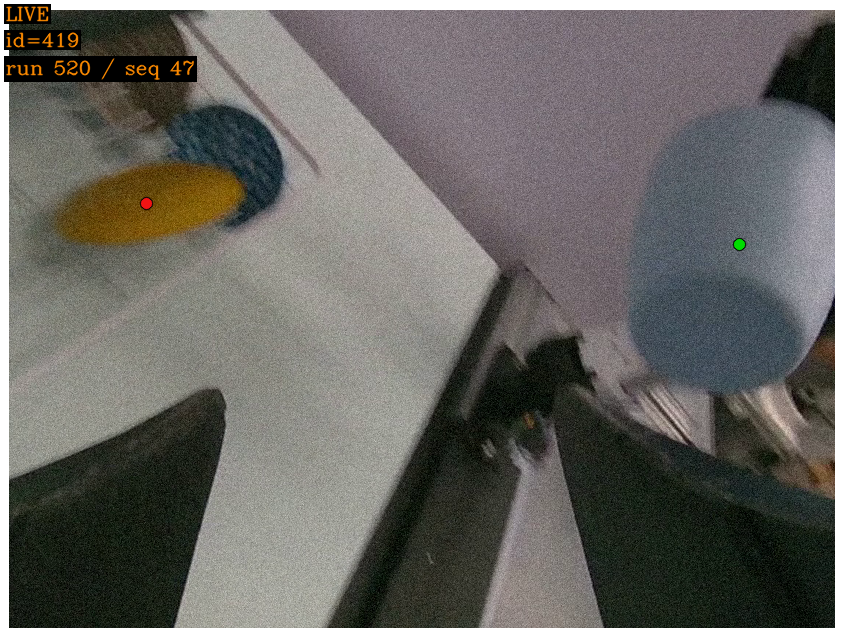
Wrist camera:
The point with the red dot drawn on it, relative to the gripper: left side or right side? left
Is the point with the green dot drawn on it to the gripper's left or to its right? right
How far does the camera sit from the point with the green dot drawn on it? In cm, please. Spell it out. seventeen centimetres
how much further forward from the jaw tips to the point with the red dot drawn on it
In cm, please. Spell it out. twenty-six centimetres
